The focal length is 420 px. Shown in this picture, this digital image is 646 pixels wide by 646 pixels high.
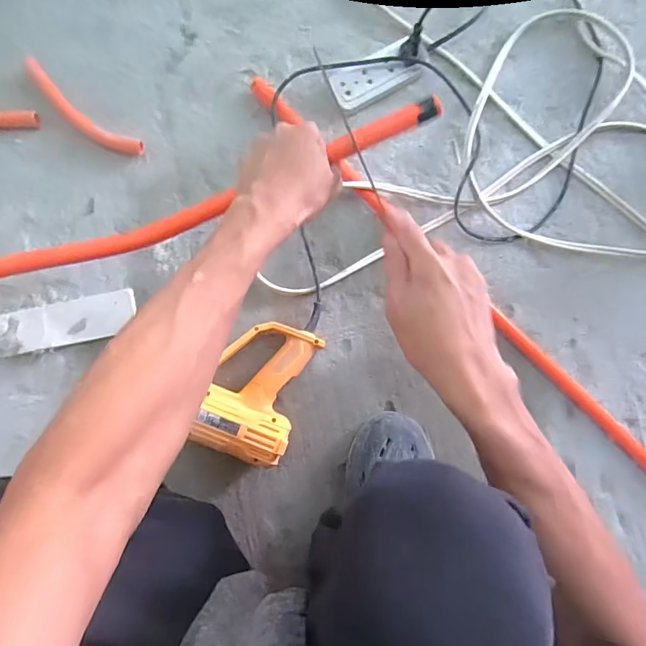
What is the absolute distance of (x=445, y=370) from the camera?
310mm

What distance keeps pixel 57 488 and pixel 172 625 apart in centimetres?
15.4

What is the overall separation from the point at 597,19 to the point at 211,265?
2.571 feet

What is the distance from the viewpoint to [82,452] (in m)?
0.225

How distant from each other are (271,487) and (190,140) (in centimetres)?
53.2

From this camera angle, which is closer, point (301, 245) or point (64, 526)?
point (64, 526)

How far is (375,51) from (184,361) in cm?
61.7

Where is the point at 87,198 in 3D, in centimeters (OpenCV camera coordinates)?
(-35.1, -18.6, 62.9)

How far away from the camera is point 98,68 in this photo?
25.23 inches

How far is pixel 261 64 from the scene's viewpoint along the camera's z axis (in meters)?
0.661

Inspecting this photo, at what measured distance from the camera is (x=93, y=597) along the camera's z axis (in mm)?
207

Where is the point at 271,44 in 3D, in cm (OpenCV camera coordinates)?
(-8.0, -43.9, 66.4)

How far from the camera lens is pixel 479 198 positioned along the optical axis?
637 mm

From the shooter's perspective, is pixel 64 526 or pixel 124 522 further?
pixel 124 522

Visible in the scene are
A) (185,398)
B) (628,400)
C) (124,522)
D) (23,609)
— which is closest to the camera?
(23,609)

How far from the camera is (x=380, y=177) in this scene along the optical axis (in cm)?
65.7

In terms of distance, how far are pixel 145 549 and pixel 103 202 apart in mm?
524

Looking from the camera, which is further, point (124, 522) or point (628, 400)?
point (628, 400)

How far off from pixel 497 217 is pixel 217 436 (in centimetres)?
51.6

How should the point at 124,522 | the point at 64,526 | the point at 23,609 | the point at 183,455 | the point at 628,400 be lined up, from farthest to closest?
the point at 628,400 → the point at 183,455 → the point at 124,522 → the point at 64,526 → the point at 23,609

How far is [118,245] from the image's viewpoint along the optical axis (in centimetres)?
41.6

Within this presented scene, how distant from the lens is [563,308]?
0.654 meters

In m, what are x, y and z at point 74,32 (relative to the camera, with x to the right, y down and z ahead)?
(-0.382, -0.447, 0.647)
